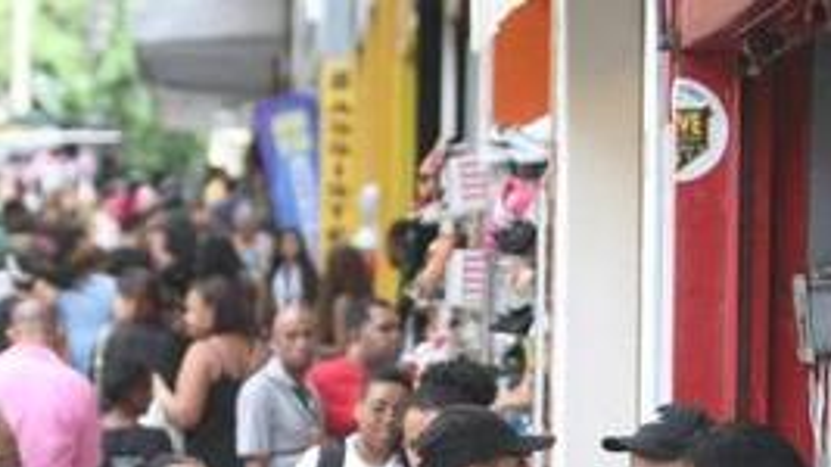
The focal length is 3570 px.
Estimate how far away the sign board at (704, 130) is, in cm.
964.1
